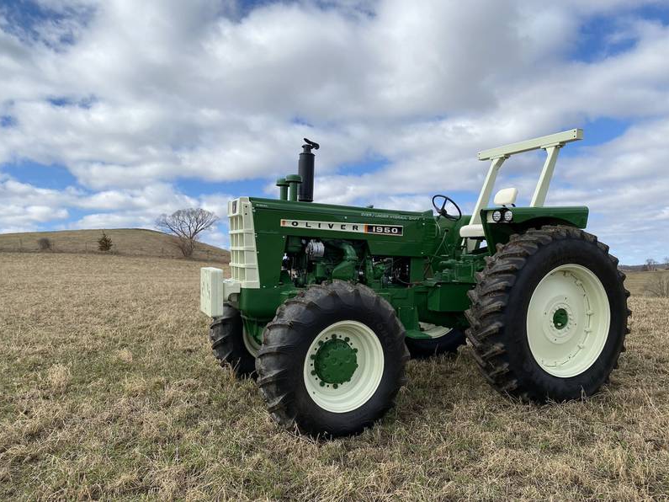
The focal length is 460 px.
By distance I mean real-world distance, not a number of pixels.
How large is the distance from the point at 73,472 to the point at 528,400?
131 inches

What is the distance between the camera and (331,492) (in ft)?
8.26

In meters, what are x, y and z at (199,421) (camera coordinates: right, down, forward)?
(-1.03, 1.29, 3.50)

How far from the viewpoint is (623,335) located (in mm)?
4319

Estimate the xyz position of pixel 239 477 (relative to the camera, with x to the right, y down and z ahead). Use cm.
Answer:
(-55, 130, 265)

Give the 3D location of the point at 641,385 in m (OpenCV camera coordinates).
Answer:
(2.89, 1.27, 4.36)

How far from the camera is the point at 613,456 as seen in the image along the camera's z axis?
2845 millimetres

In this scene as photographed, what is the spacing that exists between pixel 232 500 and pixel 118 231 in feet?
215

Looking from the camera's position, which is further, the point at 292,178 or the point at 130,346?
the point at 130,346

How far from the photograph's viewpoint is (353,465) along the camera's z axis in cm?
288

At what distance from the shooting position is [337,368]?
346cm

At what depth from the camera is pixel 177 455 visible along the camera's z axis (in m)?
2.92

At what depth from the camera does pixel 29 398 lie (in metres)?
4.00

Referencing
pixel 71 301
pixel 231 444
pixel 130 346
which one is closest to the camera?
pixel 231 444

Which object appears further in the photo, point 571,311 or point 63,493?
point 571,311

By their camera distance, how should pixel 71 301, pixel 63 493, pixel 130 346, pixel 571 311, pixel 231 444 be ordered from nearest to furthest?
pixel 63 493
pixel 231 444
pixel 571 311
pixel 130 346
pixel 71 301

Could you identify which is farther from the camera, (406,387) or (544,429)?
(406,387)

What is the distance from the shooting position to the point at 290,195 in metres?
4.37

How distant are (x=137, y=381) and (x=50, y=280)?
607 inches

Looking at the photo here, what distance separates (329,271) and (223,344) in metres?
1.33

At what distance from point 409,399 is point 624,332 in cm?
214

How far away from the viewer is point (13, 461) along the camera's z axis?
2930 millimetres

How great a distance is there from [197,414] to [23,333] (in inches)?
179
